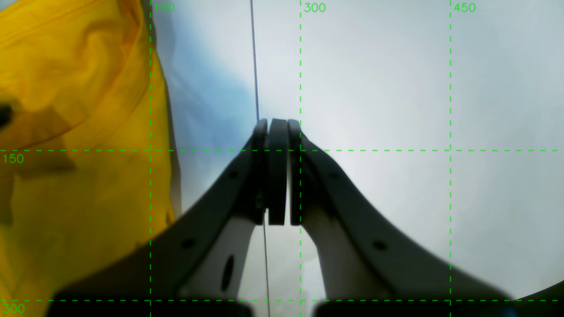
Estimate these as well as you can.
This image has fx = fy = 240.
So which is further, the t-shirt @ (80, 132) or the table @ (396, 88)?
the table
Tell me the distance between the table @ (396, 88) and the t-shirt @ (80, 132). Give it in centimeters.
23.6 cm
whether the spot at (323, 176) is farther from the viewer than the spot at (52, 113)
no
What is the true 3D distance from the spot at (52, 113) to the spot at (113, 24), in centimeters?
7.2 cm
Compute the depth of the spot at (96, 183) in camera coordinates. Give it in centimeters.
17.1 cm
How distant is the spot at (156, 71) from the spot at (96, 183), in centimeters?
9.0 cm
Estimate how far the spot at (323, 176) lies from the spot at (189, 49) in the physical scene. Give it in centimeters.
15.0 cm
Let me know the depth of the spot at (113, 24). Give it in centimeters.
15.9 cm
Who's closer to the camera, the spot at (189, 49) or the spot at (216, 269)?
the spot at (216, 269)
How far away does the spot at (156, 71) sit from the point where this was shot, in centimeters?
17.0 cm
